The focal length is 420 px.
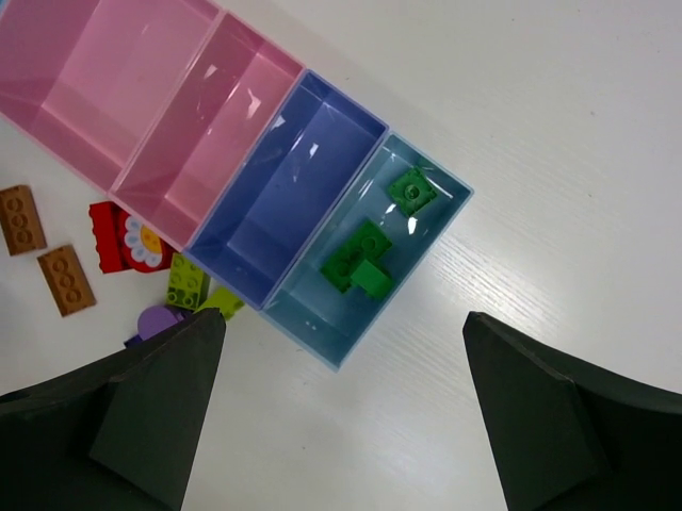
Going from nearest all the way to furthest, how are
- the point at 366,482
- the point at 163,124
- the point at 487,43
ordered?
the point at 163,124 → the point at 487,43 → the point at 366,482

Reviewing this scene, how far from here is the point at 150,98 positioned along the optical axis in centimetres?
38.4

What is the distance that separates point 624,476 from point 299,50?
0.384 metres

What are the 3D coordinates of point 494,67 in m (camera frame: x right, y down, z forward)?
(0.124, -0.164, 0.352)

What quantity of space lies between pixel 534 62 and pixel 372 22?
141 mm

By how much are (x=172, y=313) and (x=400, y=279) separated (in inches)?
8.06

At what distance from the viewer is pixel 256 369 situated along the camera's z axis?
0.398 metres

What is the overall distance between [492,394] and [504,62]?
32.1cm

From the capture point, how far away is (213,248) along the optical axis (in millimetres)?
357

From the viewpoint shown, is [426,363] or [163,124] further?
[426,363]

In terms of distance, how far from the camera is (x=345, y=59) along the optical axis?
36.4cm

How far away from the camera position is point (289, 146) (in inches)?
14.38

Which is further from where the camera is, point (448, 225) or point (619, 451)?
point (448, 225)

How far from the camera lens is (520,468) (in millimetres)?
103

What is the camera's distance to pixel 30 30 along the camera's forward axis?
0.345 meters

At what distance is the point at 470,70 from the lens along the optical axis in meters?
0.354

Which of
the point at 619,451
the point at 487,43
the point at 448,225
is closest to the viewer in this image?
the point at 619,451

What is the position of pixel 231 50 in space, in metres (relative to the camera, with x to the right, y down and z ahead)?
(-0.094, -0.169, 0.335)

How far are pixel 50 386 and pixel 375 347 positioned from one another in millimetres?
319

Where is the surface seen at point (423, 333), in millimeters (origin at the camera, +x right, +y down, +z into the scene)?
(67, 66, 378)

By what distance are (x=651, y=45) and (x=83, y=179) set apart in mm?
466

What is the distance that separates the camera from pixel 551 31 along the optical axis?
1.133 ft

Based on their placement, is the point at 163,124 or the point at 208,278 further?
the point at 208,278
